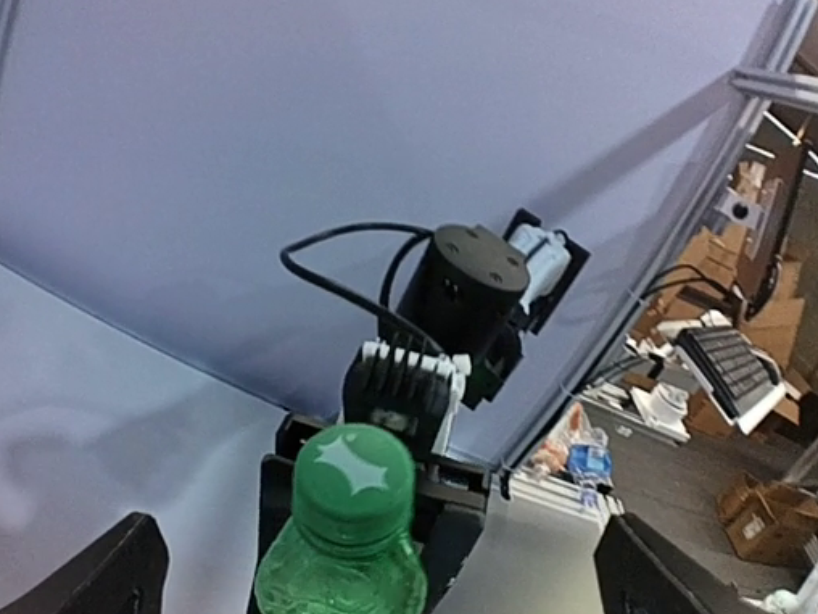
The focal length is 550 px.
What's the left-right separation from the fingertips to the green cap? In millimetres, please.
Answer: Left 6 millimetres.
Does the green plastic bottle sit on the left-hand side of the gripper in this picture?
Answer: Yes.
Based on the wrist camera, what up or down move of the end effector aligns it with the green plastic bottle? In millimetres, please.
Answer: Down 42 millimetres.
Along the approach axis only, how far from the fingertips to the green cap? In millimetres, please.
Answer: 27 millimetres.
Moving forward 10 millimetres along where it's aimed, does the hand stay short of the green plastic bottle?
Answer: Yes.
